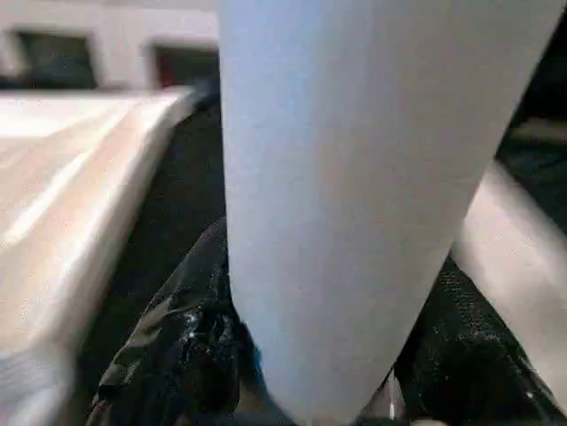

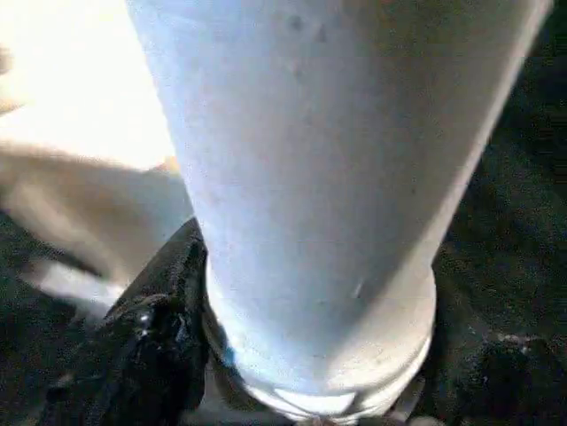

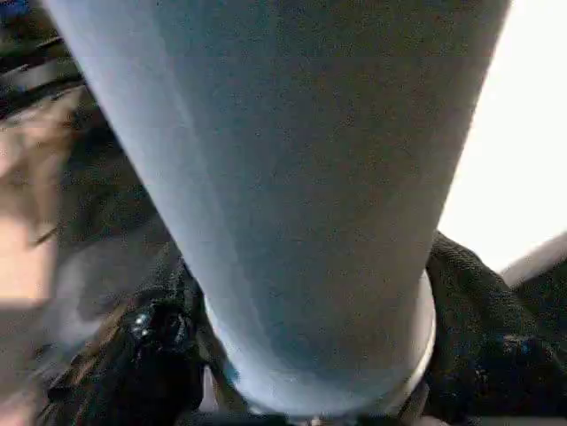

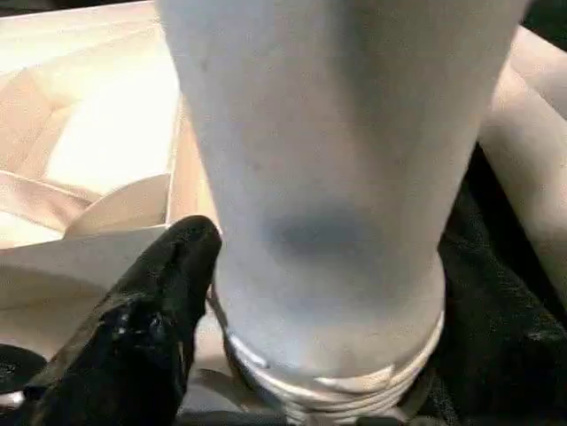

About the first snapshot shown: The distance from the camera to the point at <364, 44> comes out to 38 millimeters.
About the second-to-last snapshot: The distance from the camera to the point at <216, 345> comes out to 78 millimeters.
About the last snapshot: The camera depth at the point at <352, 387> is 75 millimeters.
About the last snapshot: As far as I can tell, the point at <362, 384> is 75 millimeters from the camera.
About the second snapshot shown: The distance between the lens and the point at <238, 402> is 84 millimeters.
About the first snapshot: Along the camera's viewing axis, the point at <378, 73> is 39 millimeters out.
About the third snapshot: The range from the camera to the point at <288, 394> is 77 millimeters.
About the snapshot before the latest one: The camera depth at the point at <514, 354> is 60 millimeters.
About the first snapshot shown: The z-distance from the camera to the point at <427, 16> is 36 millimeters.
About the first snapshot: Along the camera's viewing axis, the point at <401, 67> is 38 millimeters out.
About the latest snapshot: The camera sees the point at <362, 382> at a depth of 75 millimeters.
